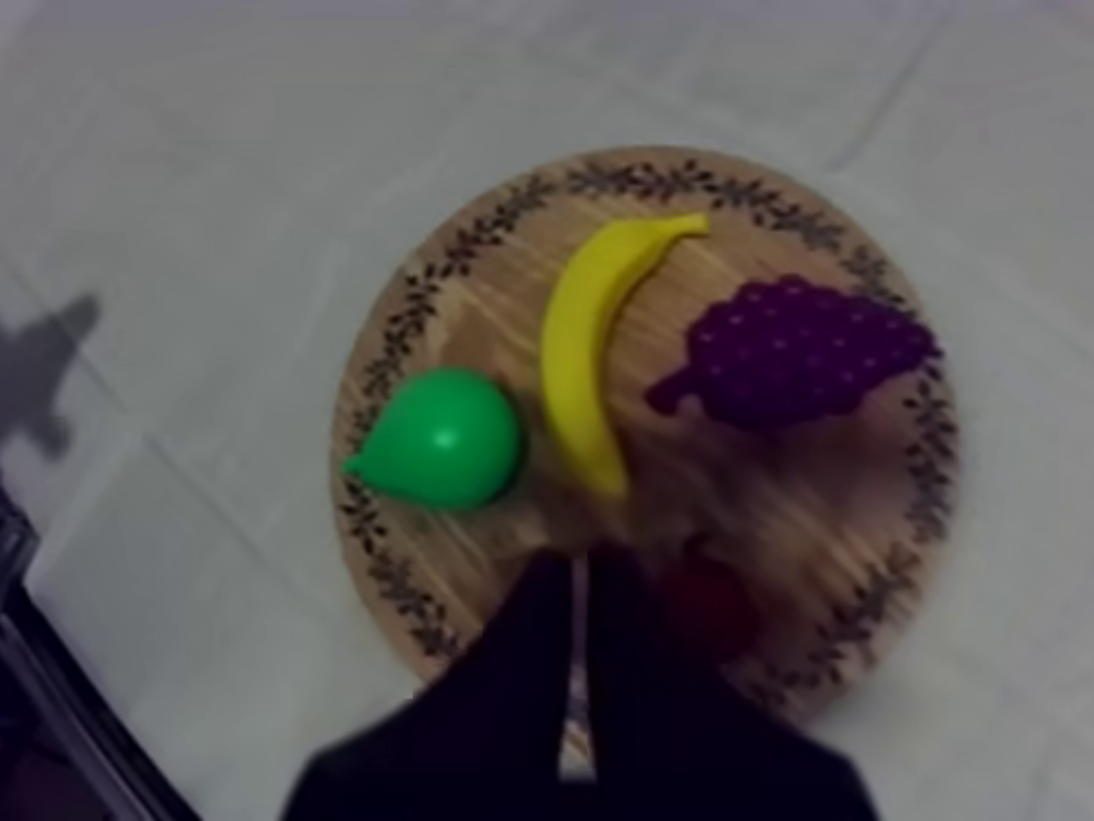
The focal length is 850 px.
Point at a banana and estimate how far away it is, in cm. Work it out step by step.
Pixel: (621, 252)
Edge pixels: (568, 464), (642, 220)
Size in the image = sqrt((642 - 568)**2 + (464 - 220)**2) = 255 px
Physical size ~ 12.4 cm
Distance = focal length * physical size / size in the image = 850 * 12.4 / 255 = 41.3 cm
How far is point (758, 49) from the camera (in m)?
0.450
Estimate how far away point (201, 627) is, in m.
0.417
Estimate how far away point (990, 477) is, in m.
0.378
